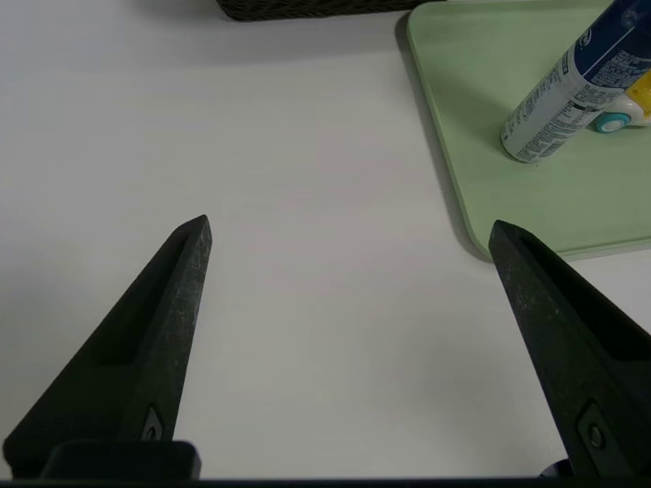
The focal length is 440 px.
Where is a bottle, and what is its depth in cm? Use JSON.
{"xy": [639, 28], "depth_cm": 24.8}
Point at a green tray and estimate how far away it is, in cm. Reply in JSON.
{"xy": [633, 187], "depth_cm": 38.7}
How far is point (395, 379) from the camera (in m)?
0.309
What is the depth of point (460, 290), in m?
0.337
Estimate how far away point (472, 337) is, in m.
0.326
